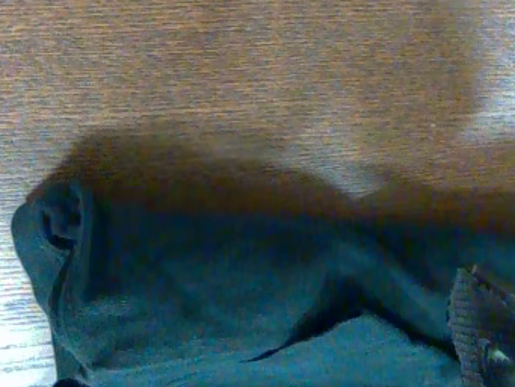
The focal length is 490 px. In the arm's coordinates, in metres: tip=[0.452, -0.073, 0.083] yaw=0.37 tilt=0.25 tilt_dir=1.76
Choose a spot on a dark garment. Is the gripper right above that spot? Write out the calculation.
Dark garment: pixel (195, 301)
Where the gripper would land: (202, 162)
Error right in the picture ≈ -0.002 m
Error up in the picture ≈ -0.047 m
Picture right, in the arm's axes = (cos(yaw), sin(yaw)) = (cos(0.37), sin(0.37)) = (0.932, 0.362)
Picture up, in the arm's axes = (-sin(yaw), cos(yaw)) = (-0.362, 0.932)
Move = error right × picture right + error up × picture up = -0.002 × (0.932, 0.362) + (-0.047) × (-0.362, 0.932) = (0.015, -0.045) m
New position = tip + move = (0.452, -0.073) + (0.015, -0.045) = (0.467, -0.118) m
Distance to move = √(0.015² + (-0.045)²) = 0.047 m
Lined up (within 0.02 m)? 0.047 ≥ 0.02, so no
